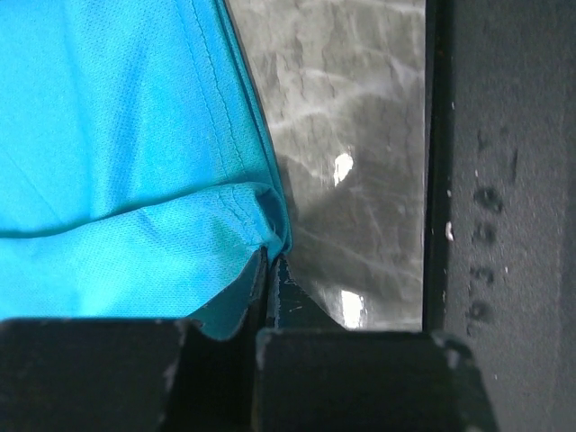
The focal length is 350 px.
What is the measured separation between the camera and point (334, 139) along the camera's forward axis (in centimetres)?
12.9

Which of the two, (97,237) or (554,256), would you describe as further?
(97,237)

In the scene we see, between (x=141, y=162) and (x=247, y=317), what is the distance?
10.9cm

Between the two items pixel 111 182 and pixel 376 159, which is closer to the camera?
pixel 376 159

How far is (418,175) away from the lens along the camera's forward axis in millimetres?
122

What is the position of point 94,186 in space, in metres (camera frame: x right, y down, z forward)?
(-0.094, -0.015, 0.171)

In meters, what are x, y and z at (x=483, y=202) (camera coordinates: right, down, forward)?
(0.065, -0.005, 0.115)

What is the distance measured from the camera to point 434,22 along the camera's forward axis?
0.106m

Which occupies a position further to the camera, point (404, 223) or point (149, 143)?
point (149, 143)

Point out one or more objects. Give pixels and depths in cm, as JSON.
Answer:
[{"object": "teal cloth", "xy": [135, 180], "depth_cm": 16.4}]

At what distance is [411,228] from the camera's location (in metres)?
0.128

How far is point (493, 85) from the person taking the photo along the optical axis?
105 millimetres

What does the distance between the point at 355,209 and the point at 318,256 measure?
26 millimetres

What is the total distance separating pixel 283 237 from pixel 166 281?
68 millimetres

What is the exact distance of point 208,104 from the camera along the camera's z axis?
14.1 cm

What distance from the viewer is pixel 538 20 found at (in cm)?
9.6

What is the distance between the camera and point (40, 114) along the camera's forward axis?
17.5 centimetres

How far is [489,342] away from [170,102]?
0.511ft
